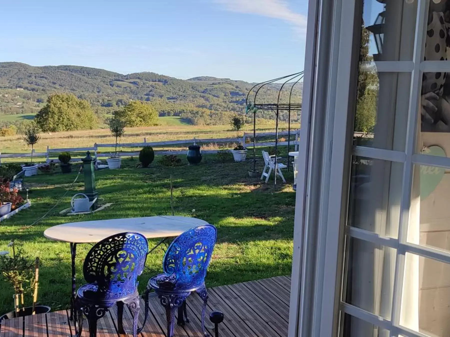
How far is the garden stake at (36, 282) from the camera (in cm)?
311.5
